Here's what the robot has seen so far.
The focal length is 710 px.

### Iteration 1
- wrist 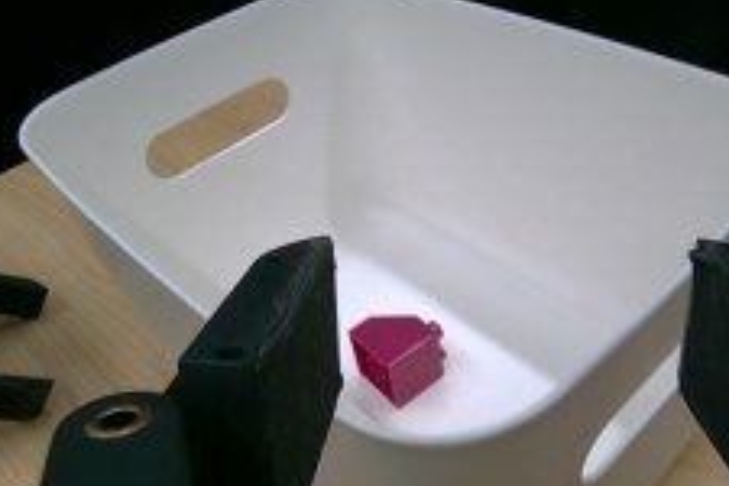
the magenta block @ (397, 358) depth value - 31 centimetres

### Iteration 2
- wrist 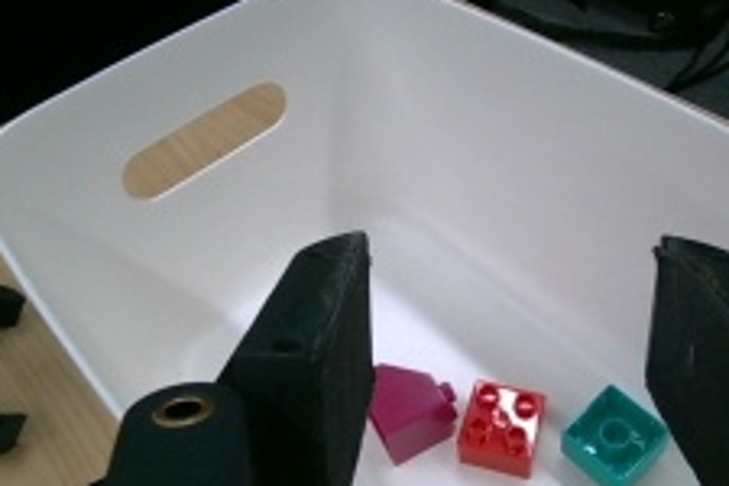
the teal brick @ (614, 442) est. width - 3 centimetres
